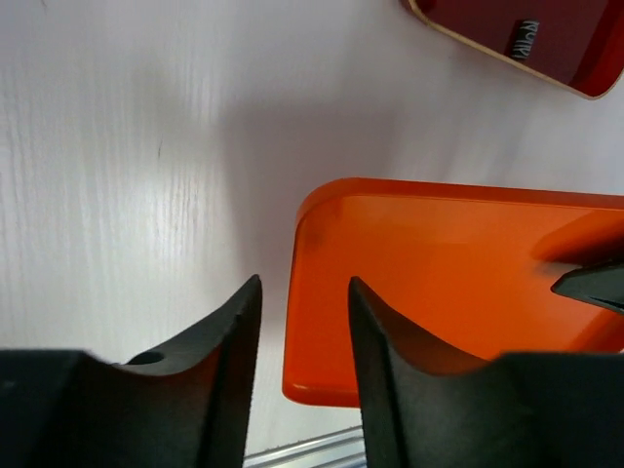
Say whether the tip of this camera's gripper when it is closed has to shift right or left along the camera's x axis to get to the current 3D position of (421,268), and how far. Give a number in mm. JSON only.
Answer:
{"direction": "right", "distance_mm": 53}

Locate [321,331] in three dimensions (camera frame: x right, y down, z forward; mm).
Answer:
(4, 51, 205)

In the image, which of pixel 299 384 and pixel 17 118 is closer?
pixel 17 118

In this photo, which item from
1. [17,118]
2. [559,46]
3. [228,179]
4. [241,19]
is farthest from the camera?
[559,46]

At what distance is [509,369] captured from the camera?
3.6cm

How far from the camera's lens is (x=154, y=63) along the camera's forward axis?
193mm

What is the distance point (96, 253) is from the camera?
219 millimetres

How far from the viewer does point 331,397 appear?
0.813 feet

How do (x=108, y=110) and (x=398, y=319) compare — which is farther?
(x=108, y=110)

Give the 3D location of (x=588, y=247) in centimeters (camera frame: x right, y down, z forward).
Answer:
(12.1, 0.5, 16.7)

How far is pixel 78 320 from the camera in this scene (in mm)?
231

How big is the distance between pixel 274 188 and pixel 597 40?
0.985 ft

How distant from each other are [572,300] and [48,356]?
0.225 meters

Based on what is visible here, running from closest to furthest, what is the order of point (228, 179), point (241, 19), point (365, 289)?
point (365, 289)
point (241, 19)
point (228, 179)

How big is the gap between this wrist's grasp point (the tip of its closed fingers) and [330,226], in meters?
0.025

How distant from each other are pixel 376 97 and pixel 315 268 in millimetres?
141

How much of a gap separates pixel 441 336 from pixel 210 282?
0.493 ft

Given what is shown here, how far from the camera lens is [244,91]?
21.7 centimetres

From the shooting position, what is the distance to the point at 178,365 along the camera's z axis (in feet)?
0.217

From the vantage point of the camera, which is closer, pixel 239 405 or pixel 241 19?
pixel 239 405

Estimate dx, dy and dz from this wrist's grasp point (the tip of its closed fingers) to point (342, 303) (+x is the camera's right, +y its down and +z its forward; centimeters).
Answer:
(1.8, 1.5, 4.1)

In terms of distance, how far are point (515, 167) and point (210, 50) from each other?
278 mm

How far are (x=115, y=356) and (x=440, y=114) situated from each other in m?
0.284

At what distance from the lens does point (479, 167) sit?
0.323 meters

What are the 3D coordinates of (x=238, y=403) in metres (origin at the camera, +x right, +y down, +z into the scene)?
(-0.018, 0.041, 0.093)

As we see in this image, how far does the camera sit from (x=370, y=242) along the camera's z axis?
163 millimetres

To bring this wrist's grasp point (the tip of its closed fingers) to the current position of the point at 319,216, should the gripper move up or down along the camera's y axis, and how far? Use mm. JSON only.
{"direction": "up", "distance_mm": 26}
